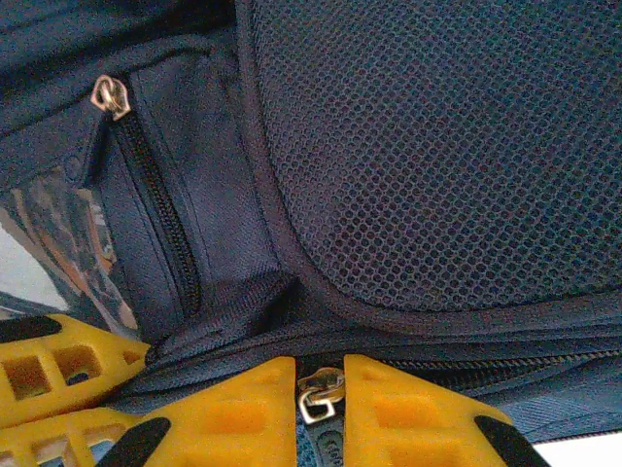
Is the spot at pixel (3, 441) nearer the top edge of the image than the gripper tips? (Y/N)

N

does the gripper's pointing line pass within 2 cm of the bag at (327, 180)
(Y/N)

N

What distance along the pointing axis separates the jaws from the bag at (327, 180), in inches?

1.4 in

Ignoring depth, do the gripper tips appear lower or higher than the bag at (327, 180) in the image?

lower

